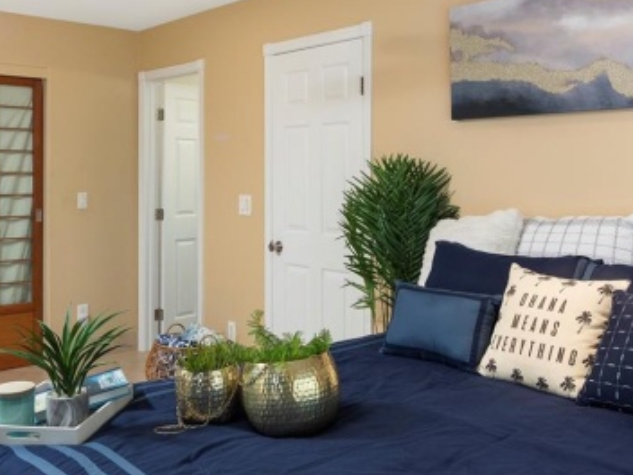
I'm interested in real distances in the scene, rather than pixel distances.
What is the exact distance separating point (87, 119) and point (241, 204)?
1.61 m

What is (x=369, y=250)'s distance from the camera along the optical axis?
3719 millimetres

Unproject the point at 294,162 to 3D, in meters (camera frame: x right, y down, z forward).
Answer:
(-0.13, -0.43, 4.66)

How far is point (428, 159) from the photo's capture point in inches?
151

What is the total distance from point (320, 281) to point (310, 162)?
27.0 inches

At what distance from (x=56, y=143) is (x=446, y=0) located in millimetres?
3225

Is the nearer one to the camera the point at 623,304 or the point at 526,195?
the point at 623,304

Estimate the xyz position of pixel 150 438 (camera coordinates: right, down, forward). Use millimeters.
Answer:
(-400, 484, 1858)

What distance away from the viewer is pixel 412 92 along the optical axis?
12.9 ft

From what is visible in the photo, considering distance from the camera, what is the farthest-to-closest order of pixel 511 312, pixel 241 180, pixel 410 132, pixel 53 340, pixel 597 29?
pixel 241 180 > pixel 410 132 > pixel 597 29 > pixel 511 312 > pixel 53 340

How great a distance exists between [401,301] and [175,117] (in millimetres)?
3786

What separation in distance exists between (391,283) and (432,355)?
996 millimetres

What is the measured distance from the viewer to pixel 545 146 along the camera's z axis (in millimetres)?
3334

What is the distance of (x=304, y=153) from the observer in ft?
15.0

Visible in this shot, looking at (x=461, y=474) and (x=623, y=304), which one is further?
(x=623, y=304)

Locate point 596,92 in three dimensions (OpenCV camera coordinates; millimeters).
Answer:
(1095, -561, 3107)

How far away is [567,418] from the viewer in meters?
2.03

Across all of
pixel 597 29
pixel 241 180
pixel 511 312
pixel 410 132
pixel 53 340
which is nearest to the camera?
pixel 53 340

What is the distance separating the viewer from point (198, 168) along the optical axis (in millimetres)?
5684

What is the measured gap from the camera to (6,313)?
5574 mm

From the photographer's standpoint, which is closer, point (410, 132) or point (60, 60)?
point (410, 132)

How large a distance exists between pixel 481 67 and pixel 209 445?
2.33m

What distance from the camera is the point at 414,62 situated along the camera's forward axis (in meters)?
3.91
